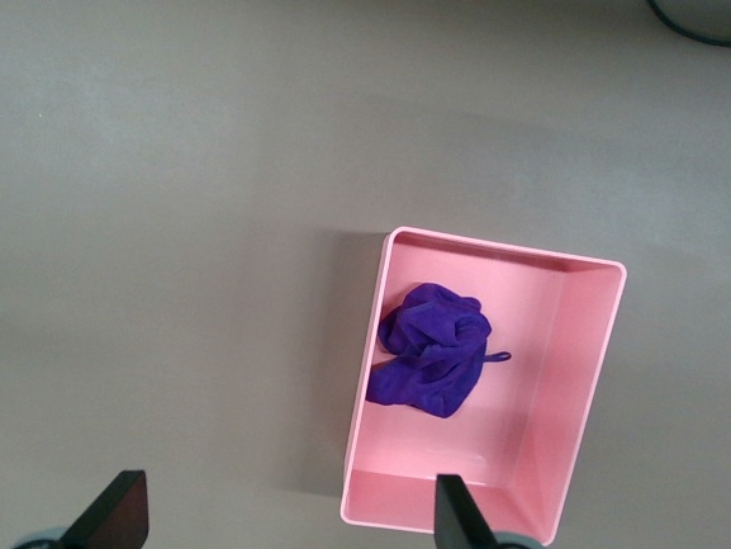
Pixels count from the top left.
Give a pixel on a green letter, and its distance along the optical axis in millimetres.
I don't see any green letter in this image.
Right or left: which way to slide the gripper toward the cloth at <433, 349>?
Right.
